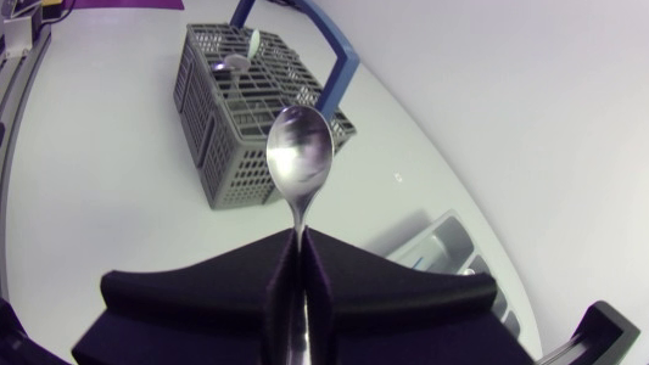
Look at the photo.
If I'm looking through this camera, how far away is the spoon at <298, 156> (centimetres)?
around 11.0 centimetres
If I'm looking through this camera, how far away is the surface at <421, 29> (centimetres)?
around 69.0 centimetres
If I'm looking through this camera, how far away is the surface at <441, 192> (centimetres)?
around 58.7 centimetres
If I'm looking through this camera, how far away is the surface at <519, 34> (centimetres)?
around 49.1 centimetres
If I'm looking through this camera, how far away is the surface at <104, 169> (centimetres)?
around 24.0 centimetres
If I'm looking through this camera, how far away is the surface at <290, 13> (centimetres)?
around 86.1 centimetres
